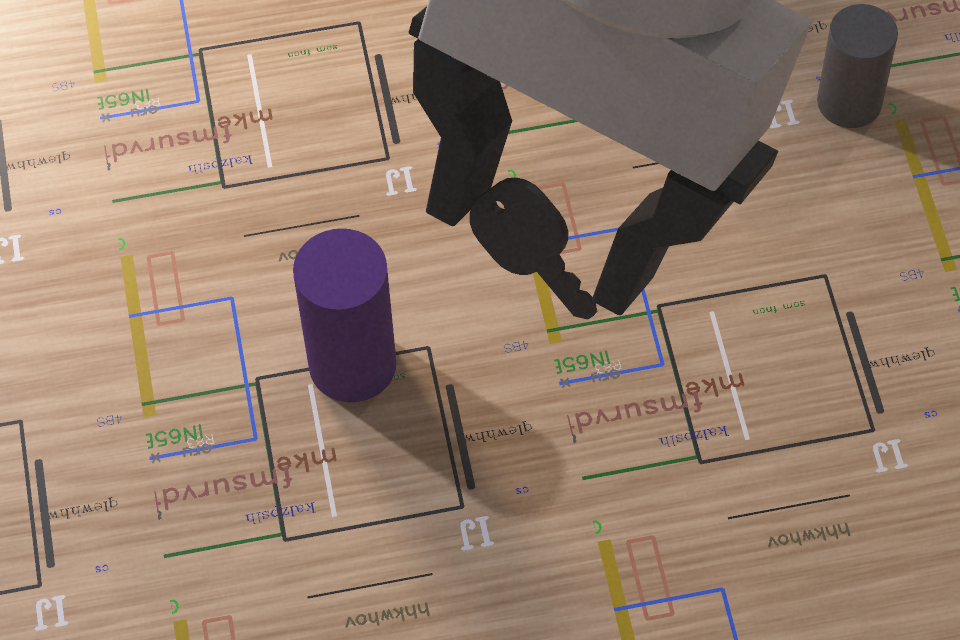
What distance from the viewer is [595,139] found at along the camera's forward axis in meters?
1.08

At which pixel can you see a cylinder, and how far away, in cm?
[346, 314], 95.6 cm

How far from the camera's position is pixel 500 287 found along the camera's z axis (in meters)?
1.05

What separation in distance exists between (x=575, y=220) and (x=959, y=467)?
19.6 centimetres

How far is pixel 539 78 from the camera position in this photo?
622 millimetres

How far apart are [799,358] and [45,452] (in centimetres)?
31.7

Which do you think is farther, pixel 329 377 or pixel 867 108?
pixel 867 108

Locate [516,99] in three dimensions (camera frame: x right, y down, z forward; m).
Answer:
(0.016, -0.099, 1.095)

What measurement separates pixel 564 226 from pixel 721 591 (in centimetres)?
34.4

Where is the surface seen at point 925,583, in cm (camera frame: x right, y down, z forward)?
(17.8, 10.5, 97.6)

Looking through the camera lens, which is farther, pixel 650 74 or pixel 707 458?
pixel 707 458

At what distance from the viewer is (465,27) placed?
2.051ft

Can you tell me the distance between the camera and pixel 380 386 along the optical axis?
3.341 ft

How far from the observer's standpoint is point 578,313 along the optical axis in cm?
67.8

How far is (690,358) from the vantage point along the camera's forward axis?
3.373 ft

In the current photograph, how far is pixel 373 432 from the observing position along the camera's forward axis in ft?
3.33

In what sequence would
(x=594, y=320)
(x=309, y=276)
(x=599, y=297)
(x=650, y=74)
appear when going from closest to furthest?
(x=650, y=74), (x=599, y=297), (x=309, y=276), (x=594, y=320)
